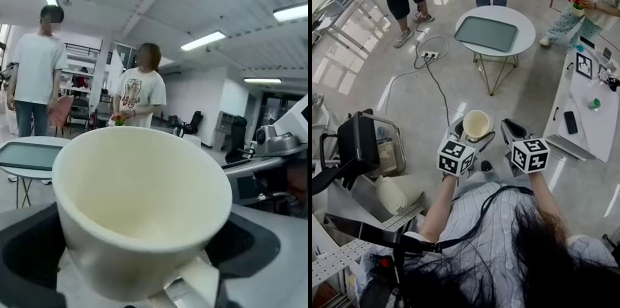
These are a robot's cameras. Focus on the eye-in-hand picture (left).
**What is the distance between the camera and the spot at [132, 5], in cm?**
It's 204.6 centimetres away.

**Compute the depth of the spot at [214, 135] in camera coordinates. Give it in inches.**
The depth is 190.6 inches.

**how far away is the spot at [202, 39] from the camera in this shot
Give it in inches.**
That's 92.1 inches.

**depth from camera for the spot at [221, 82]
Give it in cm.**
Roughly 439.6 centimetres.

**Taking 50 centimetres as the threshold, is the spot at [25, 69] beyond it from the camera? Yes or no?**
Yes

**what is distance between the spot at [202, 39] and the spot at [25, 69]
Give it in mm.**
About 2917 millimetres apart.

